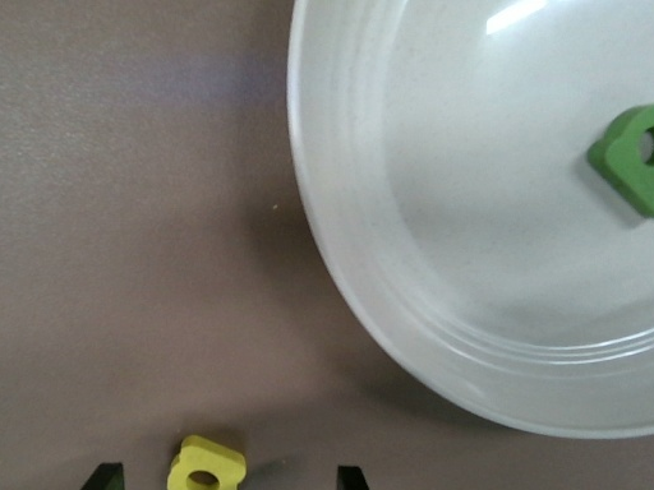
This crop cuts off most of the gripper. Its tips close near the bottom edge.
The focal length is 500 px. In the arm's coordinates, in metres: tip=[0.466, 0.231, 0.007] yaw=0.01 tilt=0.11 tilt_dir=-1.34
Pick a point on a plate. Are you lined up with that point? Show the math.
Plate: pixel (502, 273)
Going straight down, the gripper lands at: (234, 478)
Gap right in the picture ~ 0.088 m
Gap up in the picture ~ 0.069 m
Picture right, in the arm's axes = (cos(yaw), sin(yaw)) = (cos(0.01), sin(0.01)) = (1.000, 0.010)
Picture up, in the arm's axes = (-sin(yaw), cos(yaw)) = (-0.010, 1.000)
Move = gap right * picture right + gap up * picture up = 0.088 * (1.000, 0.010) + 0.069 * (-0.010, 1.000) = (0.087, 0.070) m
Target = tip + move = (0.466, 0.231) + (0.087, 0.070) = (0.553, 0.301) m
Distance to move = sqrt(0.087**2 + 0.070**2) = 0.112 m
Lined up (within 0.02 m)? 0.112 >= 0.02, so no
